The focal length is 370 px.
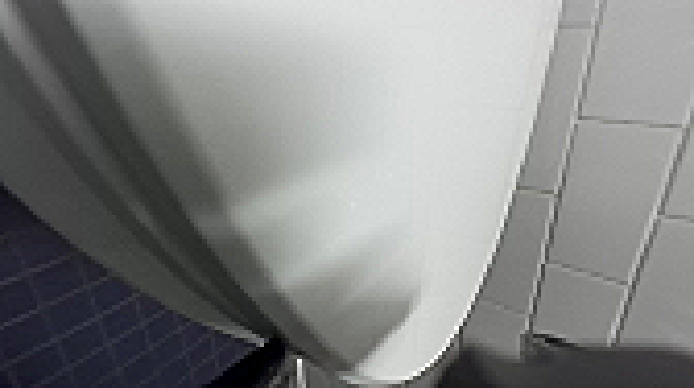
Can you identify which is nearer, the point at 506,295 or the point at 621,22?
the point at 621,22

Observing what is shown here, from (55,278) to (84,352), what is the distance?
0.123m

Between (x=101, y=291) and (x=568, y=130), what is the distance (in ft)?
2.047

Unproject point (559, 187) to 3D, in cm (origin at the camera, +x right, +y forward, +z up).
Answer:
(23.9, 40.5, 1.8)

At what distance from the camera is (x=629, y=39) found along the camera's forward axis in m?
0.334

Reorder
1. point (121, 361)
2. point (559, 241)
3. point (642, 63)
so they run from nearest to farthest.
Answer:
1. point (642, 63)
2. point (559, 241)
3. point (121, 361)

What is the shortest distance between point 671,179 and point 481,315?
0.269 m

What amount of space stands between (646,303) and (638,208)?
10.5 cm

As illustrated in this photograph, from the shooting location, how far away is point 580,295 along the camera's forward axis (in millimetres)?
423

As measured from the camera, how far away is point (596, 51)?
1.160ft

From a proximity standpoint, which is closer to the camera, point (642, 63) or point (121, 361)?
point (642, 63)

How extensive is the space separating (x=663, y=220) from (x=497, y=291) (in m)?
0.192

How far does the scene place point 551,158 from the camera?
403 mm

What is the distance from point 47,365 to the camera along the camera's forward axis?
1.583ft

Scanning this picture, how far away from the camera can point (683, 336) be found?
1.231 ft

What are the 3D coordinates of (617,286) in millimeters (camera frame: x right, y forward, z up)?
(298, 398, -90)

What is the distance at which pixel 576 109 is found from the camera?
37.5cm

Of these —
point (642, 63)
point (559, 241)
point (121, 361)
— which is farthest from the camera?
point (121, 361)

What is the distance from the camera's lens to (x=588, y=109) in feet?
1.209

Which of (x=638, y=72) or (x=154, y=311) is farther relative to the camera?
(x=154, y=311)

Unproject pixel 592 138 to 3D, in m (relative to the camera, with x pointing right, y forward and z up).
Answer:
(0.254, 0.372, 0.066)

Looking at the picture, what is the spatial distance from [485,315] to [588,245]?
16.5 centimetres

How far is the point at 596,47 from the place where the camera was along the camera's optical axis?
1.157 feet
